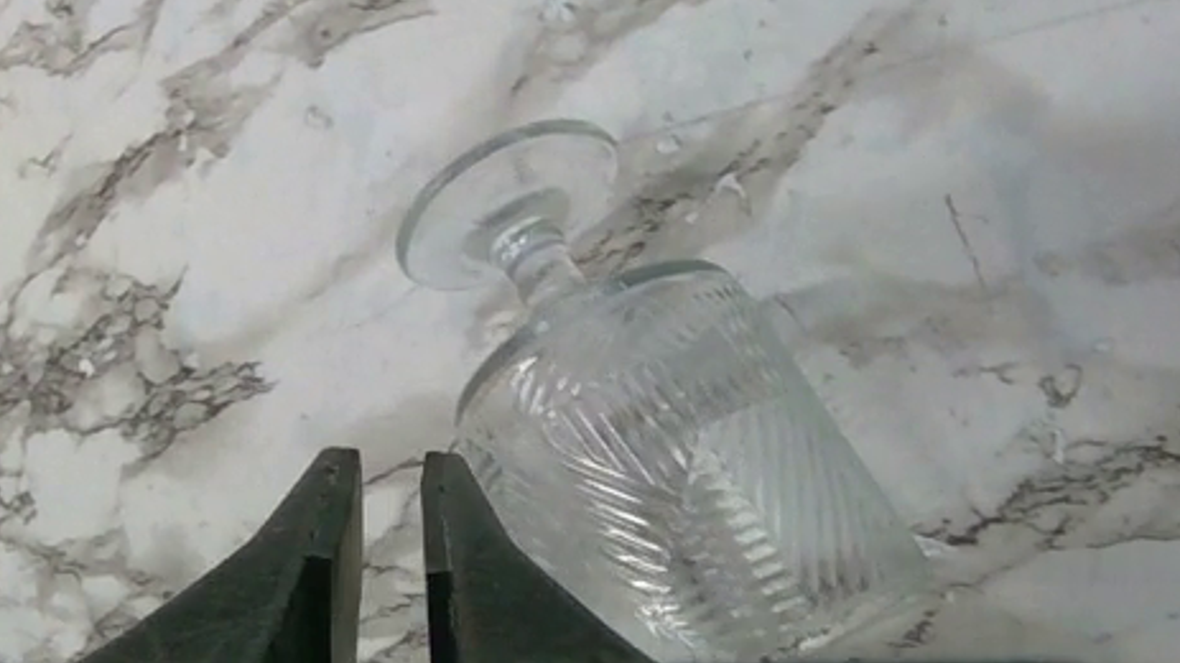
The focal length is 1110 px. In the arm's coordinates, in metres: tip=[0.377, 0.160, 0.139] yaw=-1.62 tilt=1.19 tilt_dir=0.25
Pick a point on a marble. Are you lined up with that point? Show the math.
Marble: at (1020, 8)
Where the gripper would land if it went straight down: (651, 497)
Offset right in the picture: about 0.066 m
Offset up in the picture: about 0.098 m
Picture right, in the arm's axes = (cos(yaw), sin(yaw)) = (cos(-1.62), sin(-1.62)) = (-0.049, -0.999)
Picture up, in the arm's axes = (-sin(yaw), cos(yaw)) = (0.999, -0.049)
Move = offset right * picture right + offset up * picture up = 0.066 * (-0.049, -0.999) + 0.098 * (0.999, -0.049) = (0.095, -0.071) m
New position = tip + move = (0.377, 0.160) + (0.095, -0.071) = (0.472, 0.089) m
Distance to move = sqrt(0.095^2 + (-0.071)^2) = 0.119 m
Lined up (within 0.02 m)? 0.119 >= 0.02, so no
